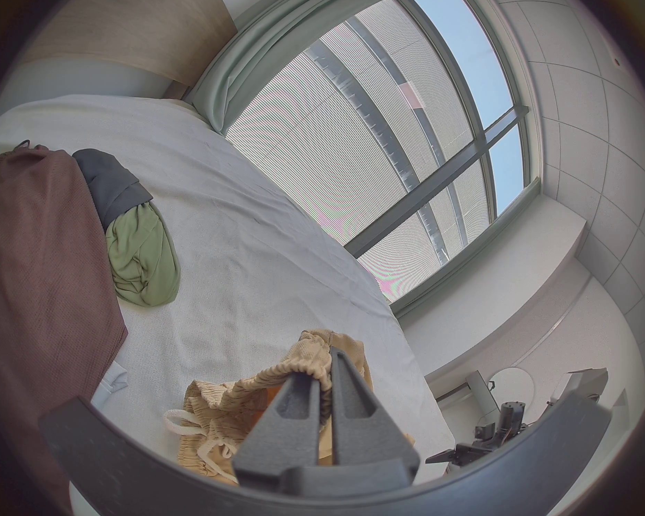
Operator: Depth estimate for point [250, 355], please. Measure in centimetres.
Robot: 23.6 centimetres.
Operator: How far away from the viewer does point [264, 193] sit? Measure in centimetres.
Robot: 74.5 centimetres.
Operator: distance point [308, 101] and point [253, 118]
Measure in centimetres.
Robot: 34.3 centimetres.
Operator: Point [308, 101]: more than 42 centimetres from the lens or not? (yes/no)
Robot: Yes.
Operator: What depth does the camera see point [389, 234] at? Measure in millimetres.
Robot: 1468 millimetres.
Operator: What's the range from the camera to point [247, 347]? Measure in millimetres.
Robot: 242 millimetres.
